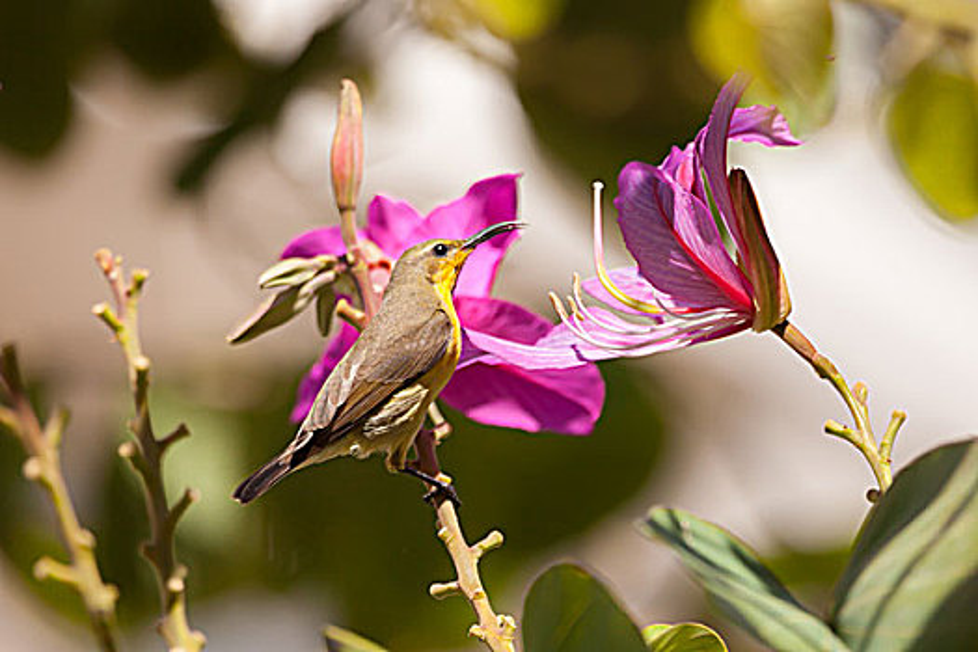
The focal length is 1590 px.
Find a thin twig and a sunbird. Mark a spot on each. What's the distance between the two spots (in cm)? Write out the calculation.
Thin twig: pixel (852, 403), depth: about 38.5 cm
Sunbird: pixel (384, 367), depth: about 41.5 cm
Gap across the image: about 11.6 cm
Depth gap = 41.5 - 38.5 = 3.0 cm
Distance = sqrt(gap across the image^2 + depth gap^2) = sqrt(11.6^2 + 3.0^2) = 12.0 cm
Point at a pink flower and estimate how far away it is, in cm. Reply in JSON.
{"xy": [479, 313], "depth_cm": 45.7}
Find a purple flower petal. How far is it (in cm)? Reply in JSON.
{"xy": [641, 339], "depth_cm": 43.3}
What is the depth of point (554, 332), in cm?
43.8
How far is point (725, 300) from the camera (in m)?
0.42
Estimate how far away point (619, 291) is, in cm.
44.2
